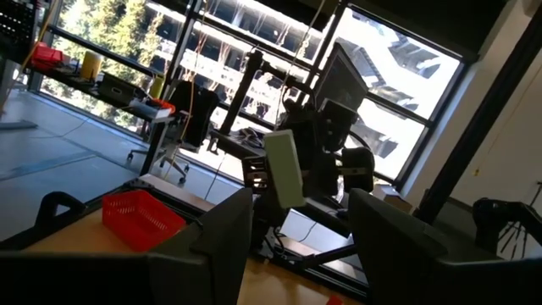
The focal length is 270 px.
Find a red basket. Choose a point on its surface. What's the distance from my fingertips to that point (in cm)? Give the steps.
Where the fingertips would meet: at (298, 203), depth: about 11.0 cm
Red basket: at (141, 210), depth: about 67.3 cm
Forward = object depth - fingertip depth = 67.3 - 11.0 = 56.3 cm
Right of the fingertips: about -33.6 cm
Down from the fingertips: about 11.8 cm
Distance = sqrt(forward^2 + right^2 + down^2) = sqrt(56.3^2 + (-33.6)^2 + 11.8^2) = 66.6 cm
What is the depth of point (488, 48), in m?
2.918
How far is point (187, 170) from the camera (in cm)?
333.8
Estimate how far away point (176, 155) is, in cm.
314.8
